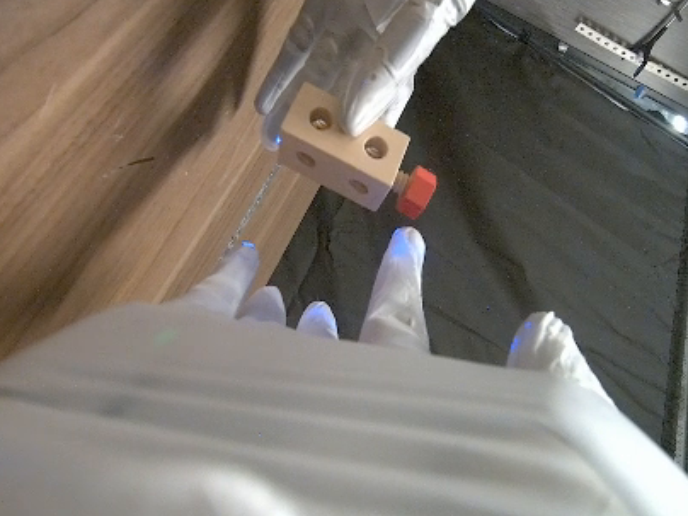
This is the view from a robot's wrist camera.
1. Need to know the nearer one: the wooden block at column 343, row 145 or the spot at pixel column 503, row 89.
the wooden block at column 343, row 145
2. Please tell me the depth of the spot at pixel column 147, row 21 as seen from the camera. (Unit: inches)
~7.1 inches
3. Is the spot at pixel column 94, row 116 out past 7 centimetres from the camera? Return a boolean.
true
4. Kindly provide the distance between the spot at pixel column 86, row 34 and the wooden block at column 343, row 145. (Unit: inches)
~4.5 inches
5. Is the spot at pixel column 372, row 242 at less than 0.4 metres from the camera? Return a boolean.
false
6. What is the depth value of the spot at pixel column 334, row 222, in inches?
~28.9 inches
